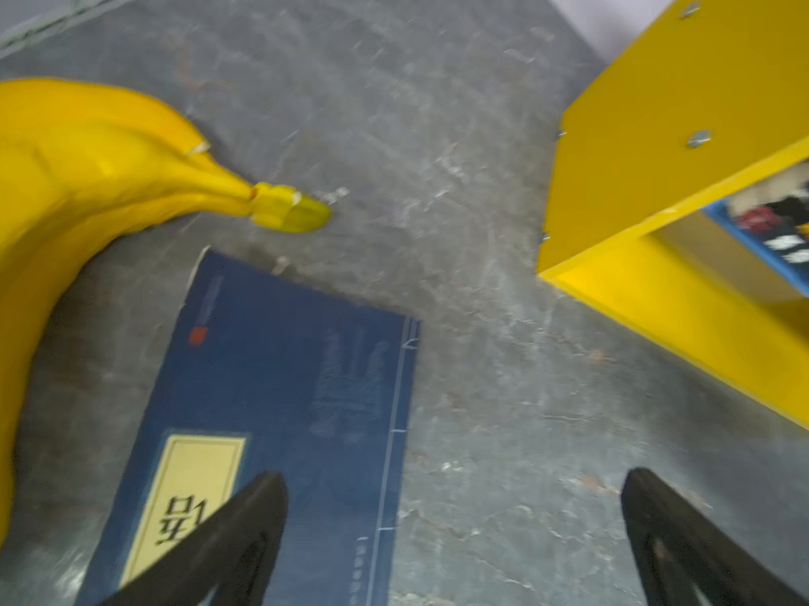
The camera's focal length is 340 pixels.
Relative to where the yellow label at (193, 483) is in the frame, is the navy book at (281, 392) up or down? up
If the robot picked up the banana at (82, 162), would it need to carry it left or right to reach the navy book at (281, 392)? right
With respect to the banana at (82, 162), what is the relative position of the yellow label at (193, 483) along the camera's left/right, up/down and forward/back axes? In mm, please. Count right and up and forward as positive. [+33, -125, +15]
